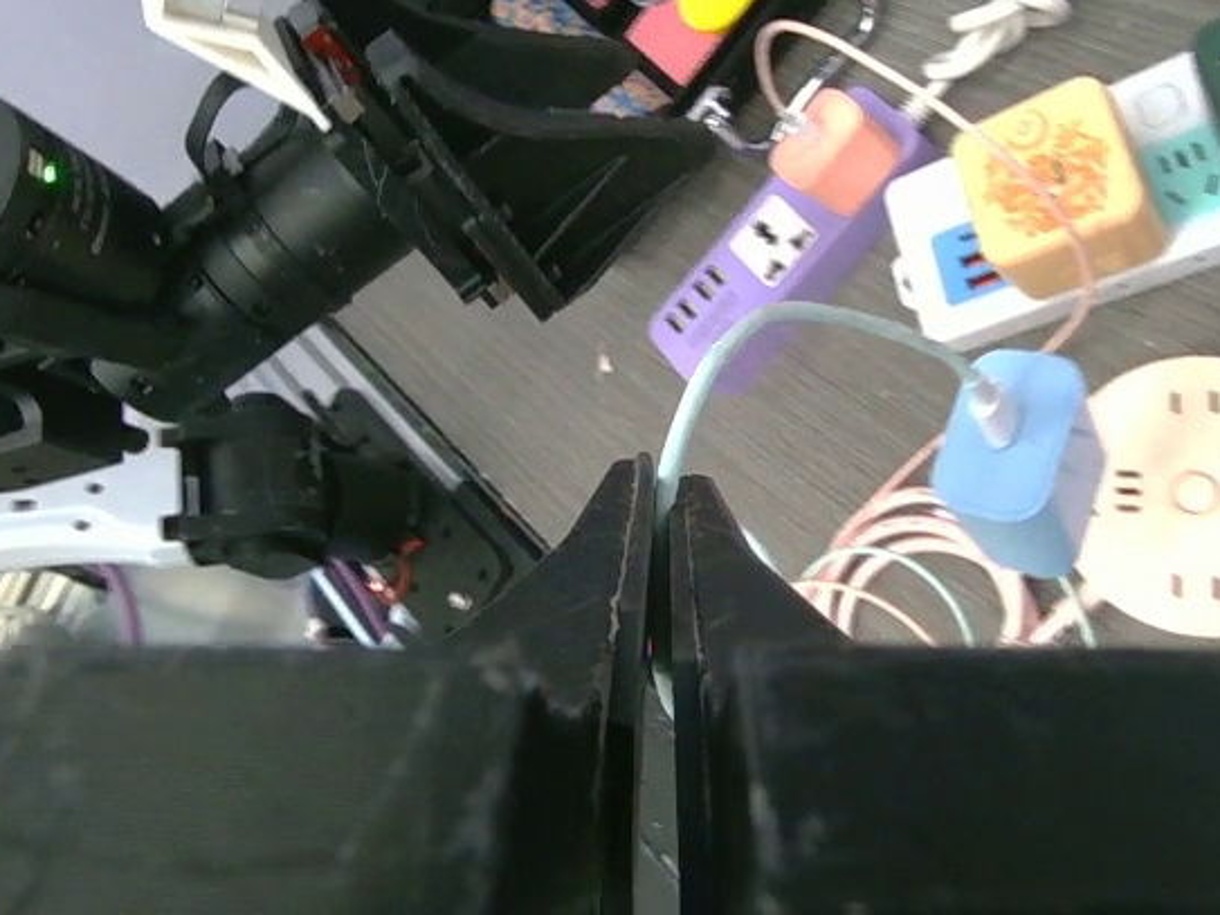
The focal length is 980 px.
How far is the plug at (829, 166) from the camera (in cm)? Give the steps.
Real size ≈ 4.0 cm
Opposite edges: (808, 195), (868, 116)
Apparent size = √((868 − 808)² + (195 − 116)²) = 99 px
Distance from the camera = focal length × real size / apparent size = 980 × 4.0 / 99 = 39.6 cm
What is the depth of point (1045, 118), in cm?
33.8
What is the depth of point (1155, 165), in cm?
37.1
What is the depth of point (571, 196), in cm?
31.1
